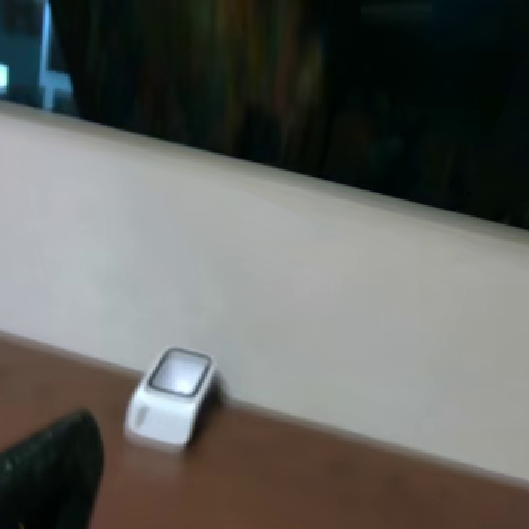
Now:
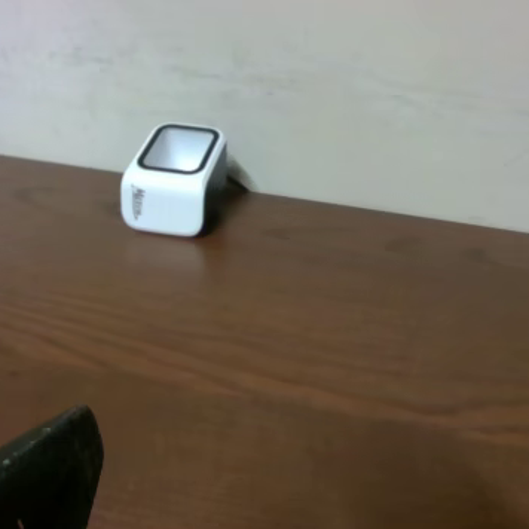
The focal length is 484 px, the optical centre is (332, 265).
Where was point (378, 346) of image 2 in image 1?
out of view
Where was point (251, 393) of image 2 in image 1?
out of view
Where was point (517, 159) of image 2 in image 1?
[432, 403]
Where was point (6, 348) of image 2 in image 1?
out of view
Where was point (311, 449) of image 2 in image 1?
out of view
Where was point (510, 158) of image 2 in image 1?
[427, 401]
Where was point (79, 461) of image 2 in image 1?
on the gripper
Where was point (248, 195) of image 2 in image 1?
[225, 400]
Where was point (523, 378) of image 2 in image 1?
out of view
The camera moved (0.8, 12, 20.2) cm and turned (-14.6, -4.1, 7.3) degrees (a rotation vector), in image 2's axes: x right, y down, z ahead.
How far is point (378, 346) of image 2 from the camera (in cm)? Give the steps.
In image 1: out of view, so can't triangulate
Depth ≈ 38.4 cm
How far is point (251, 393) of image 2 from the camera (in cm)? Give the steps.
In image 1: out of view, so can't triangulate
Depth ≈ 33.0 cm
